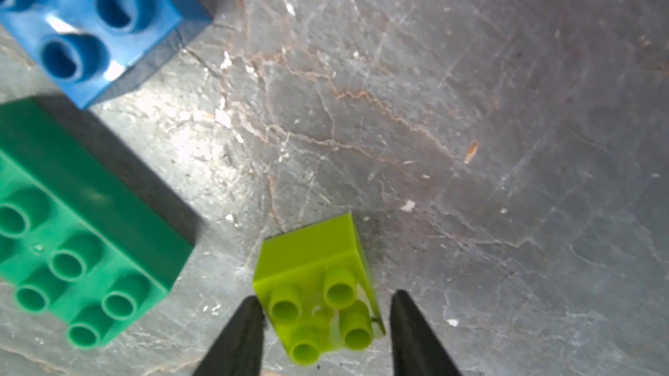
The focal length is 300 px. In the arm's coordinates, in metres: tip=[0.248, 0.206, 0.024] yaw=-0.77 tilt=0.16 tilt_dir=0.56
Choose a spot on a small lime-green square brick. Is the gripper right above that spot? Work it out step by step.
Small lime-green square brick: pixel (313, 279)
Going straight down, the gripper lands at: (325, 321)
Offset right in the picture ≈ -0.003 m
Offset up in the picture ≈ 0.018 m
Picture right, in the arm's axes = (cos(yaw), sin(yaw)) = (cos(-0.77), sin(-0.77)) = (0.718, -0.696)
Picture up, in the arm's axes = (-sin(yaw), cos(yaw)) = (0.696, 0.718)
Move = offset right × picture right + offset up × picture up = -0.003 × (0.718, -0.696) + 0.018 × (0.696, 0.718) = (0.010, 0.015) m
New position = tip + move = (0.248, 0.206) + (0.010, 0.015) = (0.258, 0.221) m
Distance to move = √(0.010² + 0.015²) = 0.018 m
Lined up (within 0.02 m)? 0.018 < 0.02, so yes
